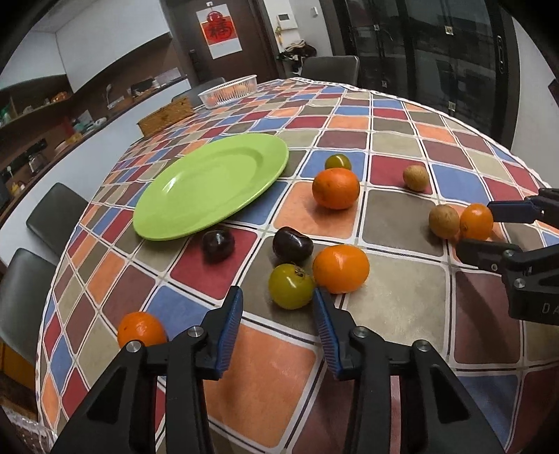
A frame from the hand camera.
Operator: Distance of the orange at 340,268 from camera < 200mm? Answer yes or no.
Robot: Yes
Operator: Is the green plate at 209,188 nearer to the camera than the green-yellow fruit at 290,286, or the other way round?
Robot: The green-yellow fruit
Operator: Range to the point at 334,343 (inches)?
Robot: 2.8in
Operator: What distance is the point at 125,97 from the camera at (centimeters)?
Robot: 136.1cm
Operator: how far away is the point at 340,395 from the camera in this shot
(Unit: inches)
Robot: 3.6in
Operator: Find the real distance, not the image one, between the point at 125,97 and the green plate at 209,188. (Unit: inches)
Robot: 86.7in
